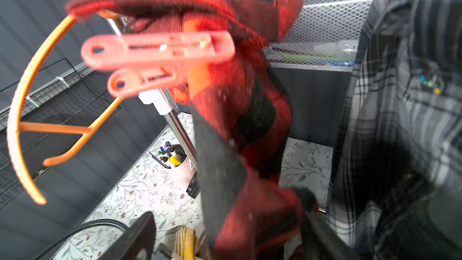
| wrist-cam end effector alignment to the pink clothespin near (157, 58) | Left 29 mm and up 74 mm |
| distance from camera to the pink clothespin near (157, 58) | 73 mm |
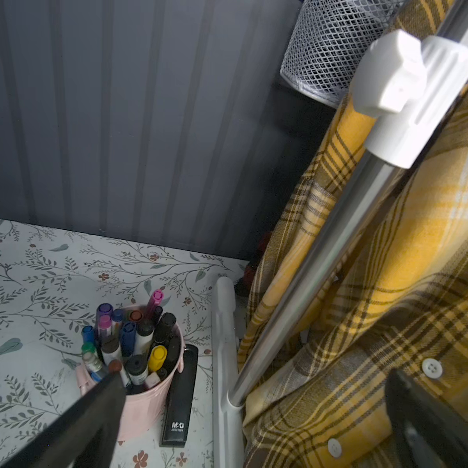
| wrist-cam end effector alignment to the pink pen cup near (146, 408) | Left 108 mm and down 181 mm |
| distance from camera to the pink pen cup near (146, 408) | 266 mm |
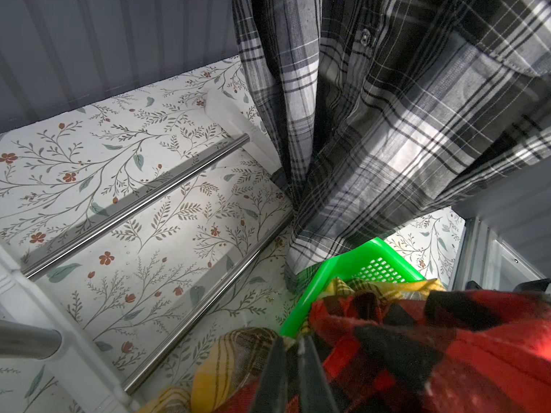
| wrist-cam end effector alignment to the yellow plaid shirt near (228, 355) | Left 56 mm and down 123 mm |
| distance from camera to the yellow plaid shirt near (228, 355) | 223 mm |
